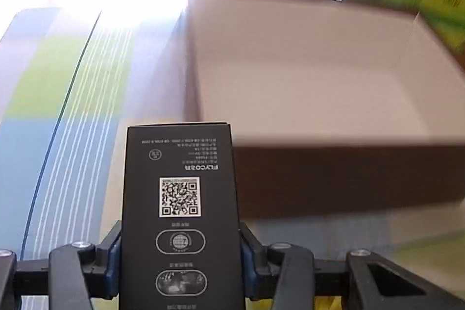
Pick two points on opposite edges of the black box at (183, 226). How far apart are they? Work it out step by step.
Physical size ≈ 3.9 cm
Endpoints: (122, 229), (237, 224)
Size in the image = √((237 - 122)² + (229 - 224)²) = 115 px
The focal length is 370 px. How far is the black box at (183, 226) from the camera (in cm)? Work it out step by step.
Depth = focal length · physical size / size in the image = 370 · 3.9 / 115 = 12.5 cm
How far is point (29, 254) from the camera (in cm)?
30.9
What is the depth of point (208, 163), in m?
0.132
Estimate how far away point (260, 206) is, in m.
0.330
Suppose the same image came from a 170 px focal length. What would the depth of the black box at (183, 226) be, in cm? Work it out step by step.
Depth = focal length · physical size / size in the image = 170 · 3.9 / 115 = 5.8 cm
